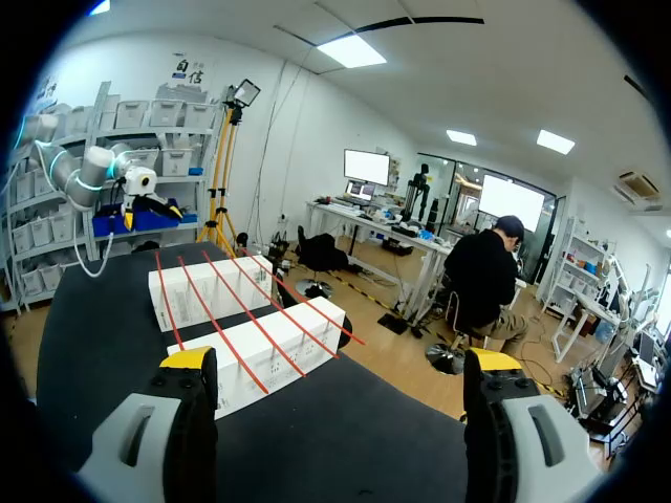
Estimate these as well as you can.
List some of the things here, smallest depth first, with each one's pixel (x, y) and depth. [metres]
- white box: [237, 390], 0.230 m
- white box: [187, 310], 0.354 m
- white box: [197, 115], 1.267 m
- white box: [175, 161], 1.280 m
- white desk: [414, 306], 1.901 m
- black office chair: [319, 253], 1.959 m
- computer monitor: [369, 167], 2.378 m

